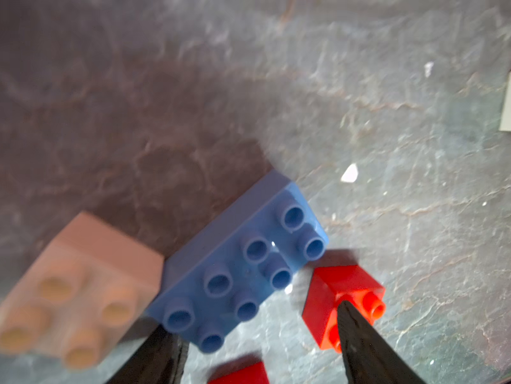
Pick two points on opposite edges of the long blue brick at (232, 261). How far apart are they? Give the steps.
True span ≈ 3.5 cm
Opposite edges: (203, 228), (266, 298)
Span in pixels = √((266 − 203)² + (298 − 228)²) = 94 px
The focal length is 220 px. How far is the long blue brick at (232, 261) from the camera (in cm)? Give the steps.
Depth = focal length × true span / span in pixels = 220 × 3.5 / 94 = 8.2 cm
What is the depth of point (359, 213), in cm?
11.5
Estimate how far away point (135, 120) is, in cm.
7.0
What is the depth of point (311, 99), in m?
0.088
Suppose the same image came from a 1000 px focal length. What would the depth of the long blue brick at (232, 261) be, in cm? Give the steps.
Depth = focal length × true span / span in pixels = 1000 × 3.5 / 94 = 37.2 cm
